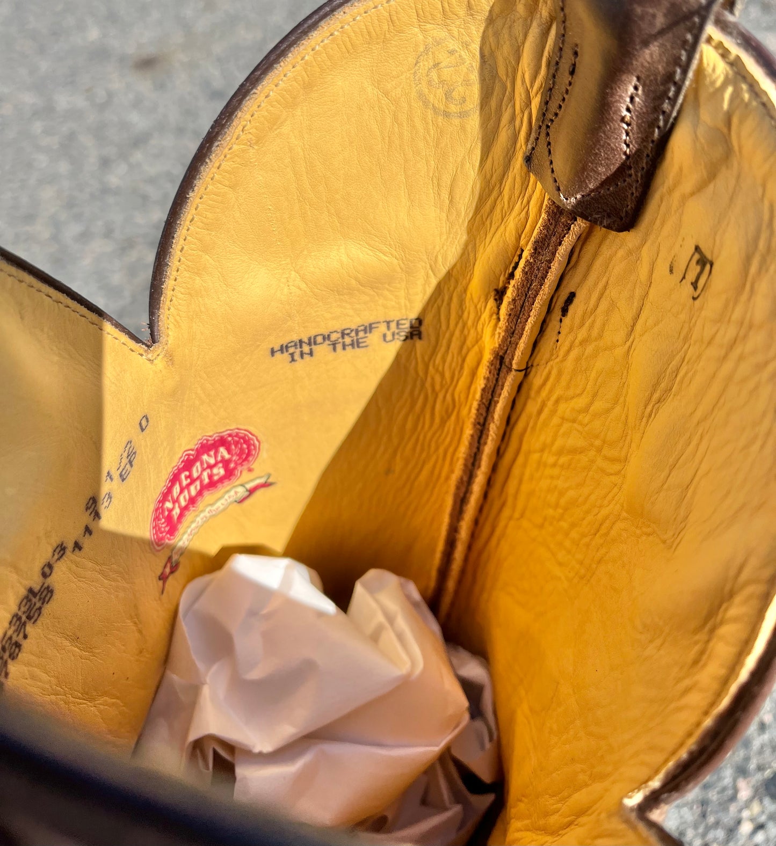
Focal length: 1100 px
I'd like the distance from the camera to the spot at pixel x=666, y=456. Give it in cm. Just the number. 28.7
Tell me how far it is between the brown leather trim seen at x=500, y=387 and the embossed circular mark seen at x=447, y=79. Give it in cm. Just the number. 10.1
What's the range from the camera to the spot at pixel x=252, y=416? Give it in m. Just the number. 0.361
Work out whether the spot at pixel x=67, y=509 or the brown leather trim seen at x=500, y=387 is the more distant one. brown leather trim seen at x=500, y=387
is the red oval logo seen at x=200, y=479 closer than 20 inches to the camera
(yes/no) Yes
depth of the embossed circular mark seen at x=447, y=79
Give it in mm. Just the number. 326
